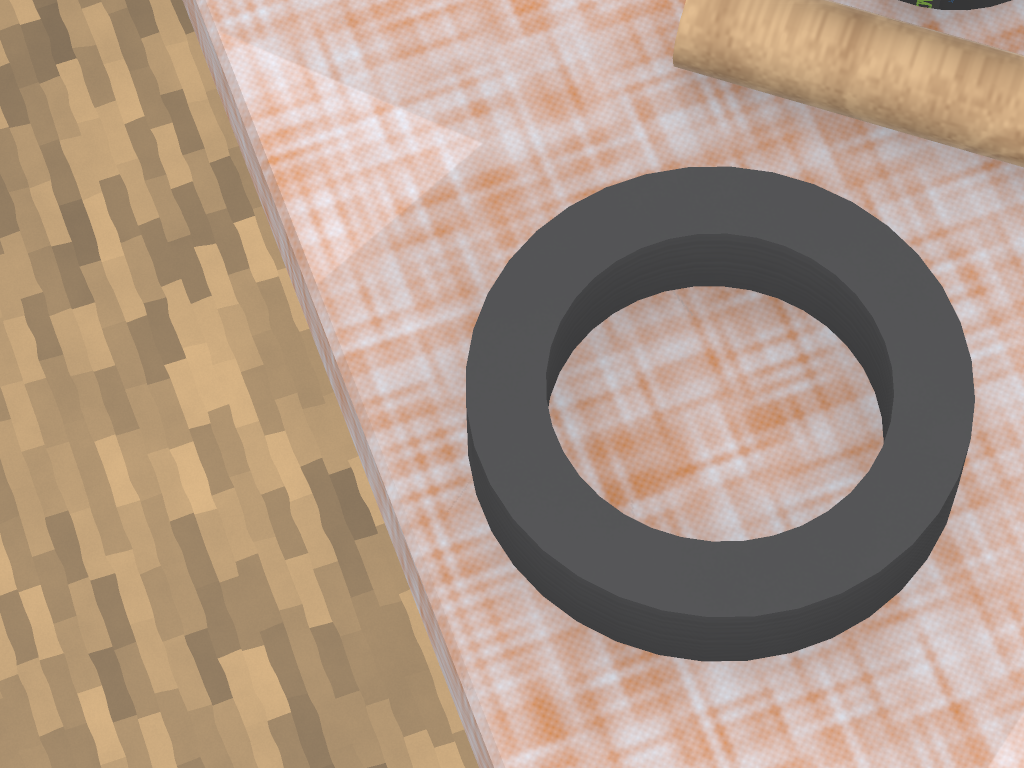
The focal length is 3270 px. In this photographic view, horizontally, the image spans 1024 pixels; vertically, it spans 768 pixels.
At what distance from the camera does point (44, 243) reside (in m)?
1.55

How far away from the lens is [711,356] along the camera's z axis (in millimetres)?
744

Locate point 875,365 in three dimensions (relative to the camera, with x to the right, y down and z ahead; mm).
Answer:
(81, -4, 732)

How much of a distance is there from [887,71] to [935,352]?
74mm

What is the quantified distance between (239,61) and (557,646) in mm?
169

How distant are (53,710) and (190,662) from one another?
0.06 meters

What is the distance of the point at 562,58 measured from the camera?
782 mm

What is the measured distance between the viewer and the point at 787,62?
0.76 meters

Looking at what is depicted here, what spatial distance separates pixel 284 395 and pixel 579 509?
826 mm

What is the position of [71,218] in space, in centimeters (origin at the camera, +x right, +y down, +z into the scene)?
(-21.0, -7.9, 156.2)

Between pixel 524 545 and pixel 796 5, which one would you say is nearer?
pixel 524 545

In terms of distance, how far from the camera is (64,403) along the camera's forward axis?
4.972 ft

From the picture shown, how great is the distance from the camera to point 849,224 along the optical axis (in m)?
0.73

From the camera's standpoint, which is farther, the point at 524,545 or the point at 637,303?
the point at 637,303

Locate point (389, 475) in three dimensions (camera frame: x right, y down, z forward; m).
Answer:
(-0.027, 0.020, 0.731)

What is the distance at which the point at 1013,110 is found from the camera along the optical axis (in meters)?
0.75

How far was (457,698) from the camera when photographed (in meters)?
0.73

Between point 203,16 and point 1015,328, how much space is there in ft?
0.69

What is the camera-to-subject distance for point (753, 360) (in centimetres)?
74.4

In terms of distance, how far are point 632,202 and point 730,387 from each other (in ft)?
0.16
